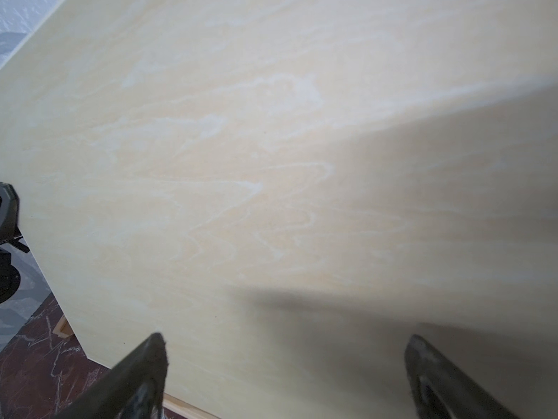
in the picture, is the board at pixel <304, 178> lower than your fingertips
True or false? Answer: false
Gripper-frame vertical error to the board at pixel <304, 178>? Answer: 2.1 inches up
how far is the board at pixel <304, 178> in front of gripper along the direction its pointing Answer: 1.4 inches
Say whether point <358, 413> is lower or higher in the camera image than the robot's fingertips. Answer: lower
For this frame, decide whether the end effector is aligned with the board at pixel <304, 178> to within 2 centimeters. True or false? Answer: false
